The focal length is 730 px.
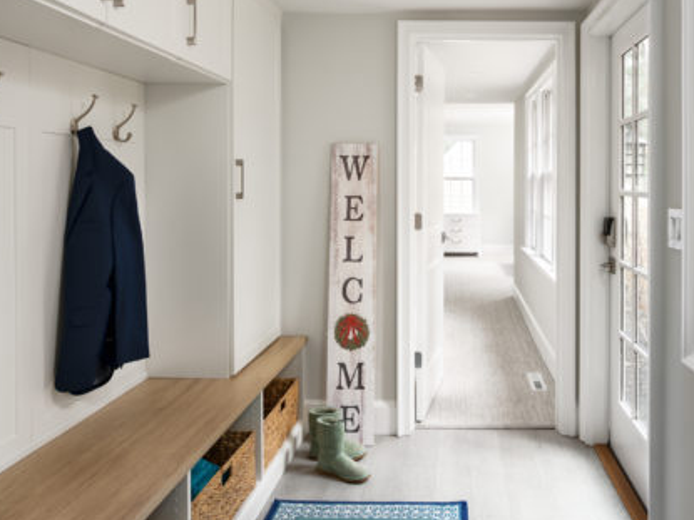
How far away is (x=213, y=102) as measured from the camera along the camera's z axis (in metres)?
3.04

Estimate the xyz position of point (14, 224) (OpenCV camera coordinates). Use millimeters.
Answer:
(-962, -102, 2129)

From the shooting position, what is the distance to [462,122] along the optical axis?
41.3 feet

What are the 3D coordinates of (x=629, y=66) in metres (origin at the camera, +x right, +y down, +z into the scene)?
(1.29, -0.88, 3.30)

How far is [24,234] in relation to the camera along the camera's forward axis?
2.18m

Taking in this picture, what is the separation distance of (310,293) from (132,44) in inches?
78.2

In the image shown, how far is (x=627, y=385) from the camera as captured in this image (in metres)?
3.41

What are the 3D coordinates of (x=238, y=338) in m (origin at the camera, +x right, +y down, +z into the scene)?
(-0.47, 0.34, 3.16)

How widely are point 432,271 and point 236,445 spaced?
1.88 m

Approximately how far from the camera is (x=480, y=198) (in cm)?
1359

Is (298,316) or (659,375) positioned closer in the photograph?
(659,375)

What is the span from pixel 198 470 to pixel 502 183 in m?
11.8

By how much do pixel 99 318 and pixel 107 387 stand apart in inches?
15.4

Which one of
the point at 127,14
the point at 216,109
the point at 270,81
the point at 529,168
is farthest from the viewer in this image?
the point at 529,168

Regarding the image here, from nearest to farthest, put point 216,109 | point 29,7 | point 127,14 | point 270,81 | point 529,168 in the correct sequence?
point 29,7, point 127,14, point 216,109, point 270,81, point 529,168

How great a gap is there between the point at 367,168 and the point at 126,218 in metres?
1.52

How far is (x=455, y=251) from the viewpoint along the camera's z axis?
13.3 meters

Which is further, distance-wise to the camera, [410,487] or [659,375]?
[410,487]

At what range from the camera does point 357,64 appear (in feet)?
12.5

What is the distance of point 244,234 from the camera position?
3284mm

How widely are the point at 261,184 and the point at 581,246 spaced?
1667 mm

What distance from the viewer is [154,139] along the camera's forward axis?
304 centimetres

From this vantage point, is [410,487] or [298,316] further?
[298,316]
